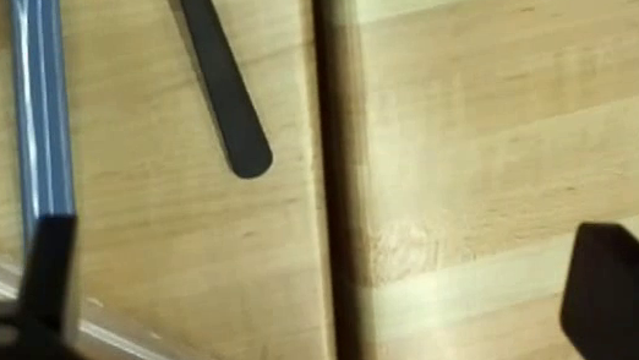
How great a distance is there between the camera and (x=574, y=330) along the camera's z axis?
0.543 feet

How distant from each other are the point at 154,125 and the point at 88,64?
3.1cm

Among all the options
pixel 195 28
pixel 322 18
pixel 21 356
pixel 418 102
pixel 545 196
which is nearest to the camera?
pixel 21 356

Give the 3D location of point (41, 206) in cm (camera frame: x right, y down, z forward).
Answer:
(-8.8, 0.8, 27.5)

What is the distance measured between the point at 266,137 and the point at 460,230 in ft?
0.311

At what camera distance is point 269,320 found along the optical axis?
1.113ft

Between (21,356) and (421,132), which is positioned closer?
(21,356)

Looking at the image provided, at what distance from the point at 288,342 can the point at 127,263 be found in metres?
0.075

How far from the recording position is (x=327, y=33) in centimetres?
30.2

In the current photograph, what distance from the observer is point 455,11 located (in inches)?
12.32

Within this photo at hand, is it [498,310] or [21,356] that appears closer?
[21,356]

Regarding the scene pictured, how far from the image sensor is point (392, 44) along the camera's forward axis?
30.8 cm

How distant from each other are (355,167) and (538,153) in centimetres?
7.2

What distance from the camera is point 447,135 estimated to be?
33.3cm

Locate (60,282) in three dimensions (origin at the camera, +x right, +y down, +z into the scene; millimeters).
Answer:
(-37, 15, 126)

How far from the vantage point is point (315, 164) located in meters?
0.317

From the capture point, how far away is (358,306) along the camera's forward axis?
35.7 cm

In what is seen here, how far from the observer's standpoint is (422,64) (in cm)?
31.6

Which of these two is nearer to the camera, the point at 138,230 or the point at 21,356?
the point at 21,356

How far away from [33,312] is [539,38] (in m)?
0.250

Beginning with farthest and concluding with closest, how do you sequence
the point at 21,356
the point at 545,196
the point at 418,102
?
the point at 545,196 > the point at 418,102 > the point at 21,356

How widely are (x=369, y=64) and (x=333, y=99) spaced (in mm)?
18

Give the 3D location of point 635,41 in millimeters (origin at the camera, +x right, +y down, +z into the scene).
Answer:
(112, -50, 347)
